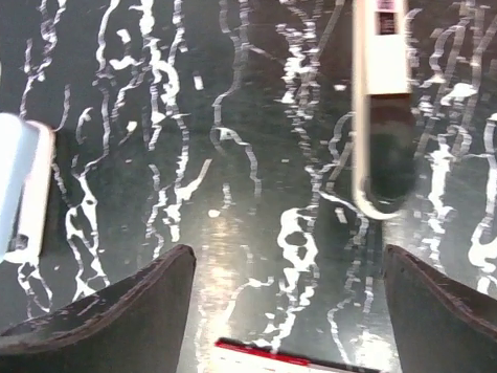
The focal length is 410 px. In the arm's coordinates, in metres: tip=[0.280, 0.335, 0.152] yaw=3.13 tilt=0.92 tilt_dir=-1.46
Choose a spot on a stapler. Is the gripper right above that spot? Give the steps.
Stapler: pixel (2, 211)
Spot straight below the gripper: (324, 240)
Offset right in the image ≈ -0.210 m
Offset up in the image ≈ 0.024 m
Image right, in the arm's axes = (cos(yaw), sin(yaw)) = (cos(3.13), sin(3.13)) = (-1.000, 0.012)
Image up, in the arm's axes = (-sin(yaw), cos(yaw)) = (-0.012, -1.000)
Move = offset right × image right + offset up × image up = -0.210 × (-1.000, 0.012) + 0.024 × (-0.012, -1.000) = (0.210, -0.027) m
Goal = tip + move = (0.280, 0.335) + (0.210, -0.027) = (0.490, 0.308) m
Length of the move = √(0.210² + (-0.027)²) = 0.212 m
Lined up (within 0.02 m)? 0.212 ≥ 0.02, so no
